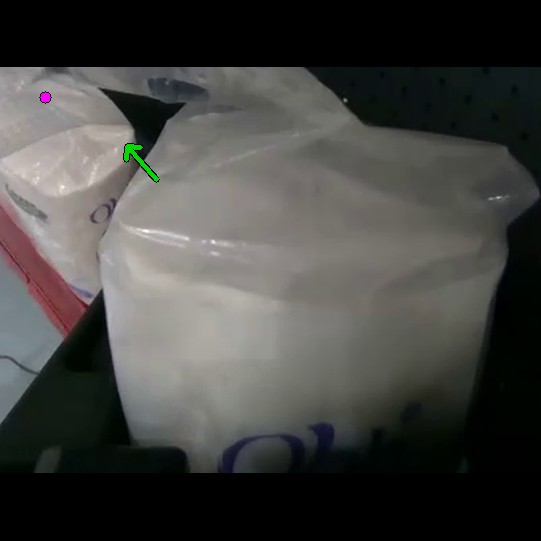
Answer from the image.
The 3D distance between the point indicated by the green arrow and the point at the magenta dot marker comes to 5.2 centimetres.
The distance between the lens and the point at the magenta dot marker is 22.2 centimetres.
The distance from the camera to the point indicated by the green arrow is 21.9 centimetres.
